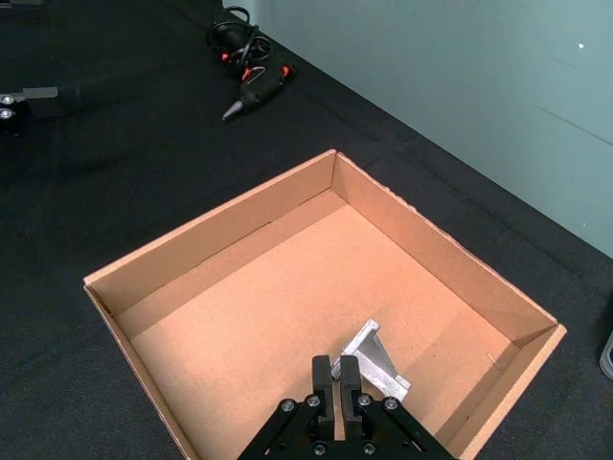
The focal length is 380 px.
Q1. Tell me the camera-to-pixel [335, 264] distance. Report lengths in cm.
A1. 28.1 cm

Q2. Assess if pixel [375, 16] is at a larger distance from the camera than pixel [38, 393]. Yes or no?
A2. yes

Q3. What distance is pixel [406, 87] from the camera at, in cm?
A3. 71.3 cm

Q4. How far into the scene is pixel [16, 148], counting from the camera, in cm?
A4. 33.4 cm

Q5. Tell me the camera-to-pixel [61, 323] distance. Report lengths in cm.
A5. 23.7 cm

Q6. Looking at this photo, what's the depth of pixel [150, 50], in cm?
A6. 46.0 cm

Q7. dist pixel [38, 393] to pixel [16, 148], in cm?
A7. 23.3 cm

